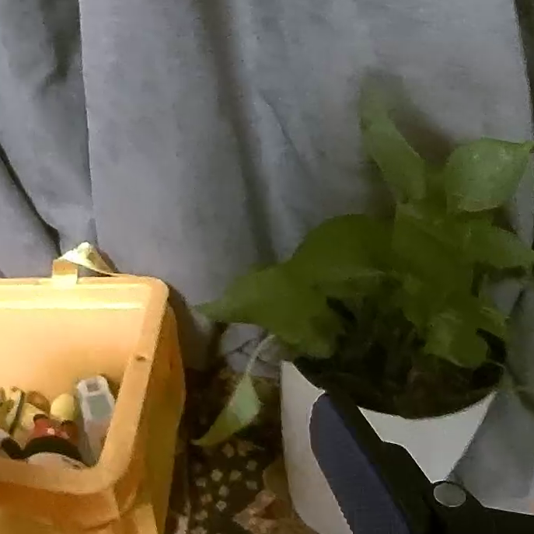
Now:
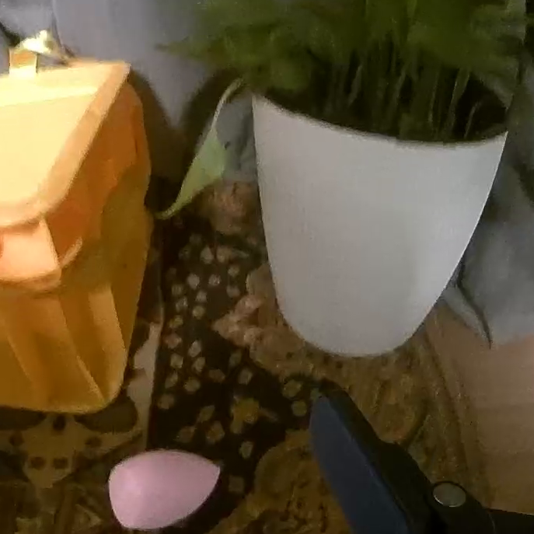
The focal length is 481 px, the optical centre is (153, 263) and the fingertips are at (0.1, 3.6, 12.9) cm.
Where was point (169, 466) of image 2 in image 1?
out of view
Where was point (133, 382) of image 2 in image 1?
out of view
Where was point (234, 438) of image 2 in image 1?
out of view
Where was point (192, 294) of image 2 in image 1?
[215, 489]
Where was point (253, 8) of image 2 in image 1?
[289, 285]
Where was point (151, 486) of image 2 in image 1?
out of view
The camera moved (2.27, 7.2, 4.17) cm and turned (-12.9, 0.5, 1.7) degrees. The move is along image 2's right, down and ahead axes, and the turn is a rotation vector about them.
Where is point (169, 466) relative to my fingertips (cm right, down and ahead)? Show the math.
Same point in image 1: out of view, so can't triangulate
Estimated depth ≈ 20.9 cm
Right of the camera ≈ 0.8 cm
Down from the camera ≈ 9.4 cm
Offset = (right, down, depth) − fingertips = (0.8, 9.4, 20.9) − (0.1, 3.6, 12.9) = (0.7, 5.8, 8.0) cm
Between the fingers? no
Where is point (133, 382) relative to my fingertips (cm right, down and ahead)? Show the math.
Same point in image 1: out of view, so can't triangulate
Estimated depth ≈ 28.4 cm
Right of the camera = (x − centre x) × depth / focal length = (133 − 153) × 28.4 / 481 = -1.2 cm
Down from the camera = (y − centre y) × depth / focal length = (382 − 263) × 28.4 / 481 = 7.0 cm
Offset = (right, down, depth) − fingertips = (-1.2, 7.0, 28.4) − (0.1, 3.6, 12.9) = (-1.3, 3.4, 15.5) cm
Between the fingers? no
